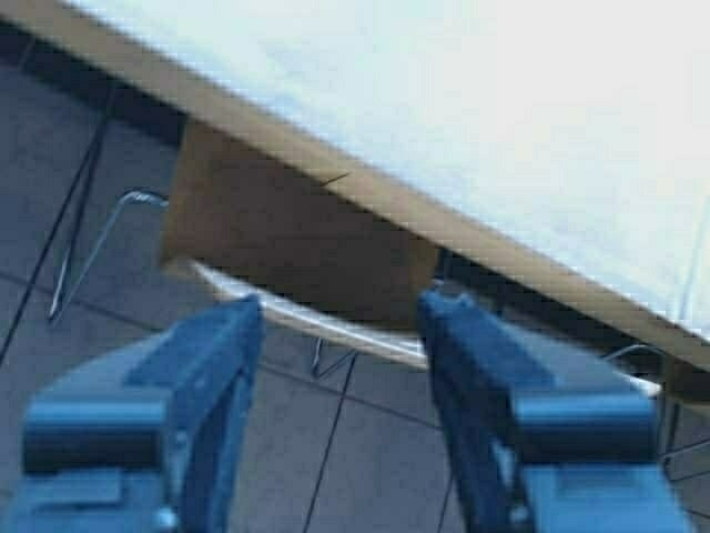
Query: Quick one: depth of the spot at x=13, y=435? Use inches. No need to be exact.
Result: I'd say 39 inches.
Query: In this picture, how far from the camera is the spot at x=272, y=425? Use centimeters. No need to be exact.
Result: 113 centimeters from the camera.
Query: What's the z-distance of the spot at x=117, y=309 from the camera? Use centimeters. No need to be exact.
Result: The depth is 104 centimeters.
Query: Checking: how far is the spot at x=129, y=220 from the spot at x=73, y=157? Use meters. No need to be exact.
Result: Looks like 0.11 meters.
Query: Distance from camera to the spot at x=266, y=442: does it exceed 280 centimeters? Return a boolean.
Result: false
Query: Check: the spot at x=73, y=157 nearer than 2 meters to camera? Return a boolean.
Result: true
